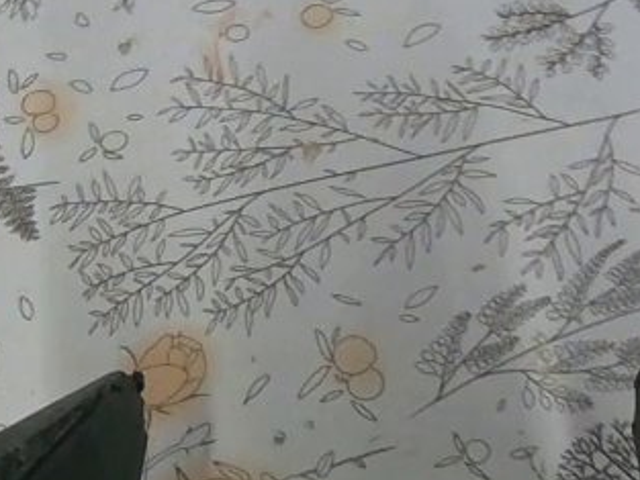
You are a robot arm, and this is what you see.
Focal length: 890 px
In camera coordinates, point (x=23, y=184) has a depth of 235 millimetres.
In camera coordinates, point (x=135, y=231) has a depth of 228 millimetres.
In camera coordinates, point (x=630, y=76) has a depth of 236 millimetres.
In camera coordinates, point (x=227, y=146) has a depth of 236 millimetres.
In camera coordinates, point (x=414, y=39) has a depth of 245 millimetres.
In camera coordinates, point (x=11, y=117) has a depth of 243 millimetres.
